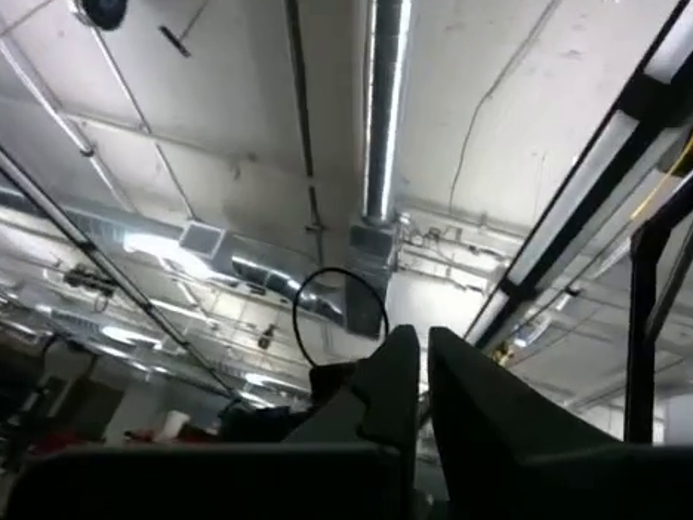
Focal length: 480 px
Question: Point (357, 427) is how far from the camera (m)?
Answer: 0.062 m, roughly.

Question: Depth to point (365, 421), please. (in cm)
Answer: Close to 6.3 cm.

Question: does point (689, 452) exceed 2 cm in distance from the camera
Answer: Yes

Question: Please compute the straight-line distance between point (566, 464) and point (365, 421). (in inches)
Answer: Just about 1.1 in.

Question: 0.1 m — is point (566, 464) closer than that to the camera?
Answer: Yes

